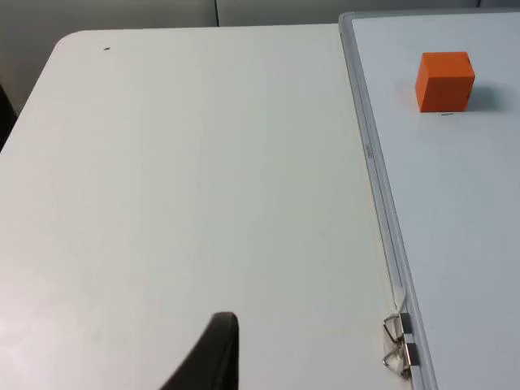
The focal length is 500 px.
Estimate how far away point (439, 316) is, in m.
0.421
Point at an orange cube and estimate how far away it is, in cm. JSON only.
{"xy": [444, 81], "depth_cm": 55.4}
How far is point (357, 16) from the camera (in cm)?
74.1
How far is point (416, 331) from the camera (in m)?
0.413
